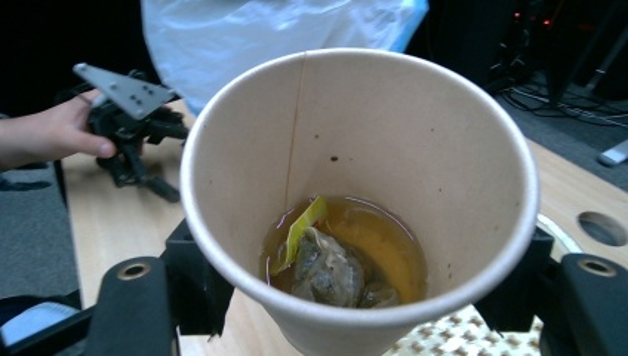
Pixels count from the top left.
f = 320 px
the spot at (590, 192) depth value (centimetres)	40.9
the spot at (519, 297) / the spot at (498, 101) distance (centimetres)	198.5
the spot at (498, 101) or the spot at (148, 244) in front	spot at (148, 244)
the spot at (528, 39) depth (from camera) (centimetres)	167.4
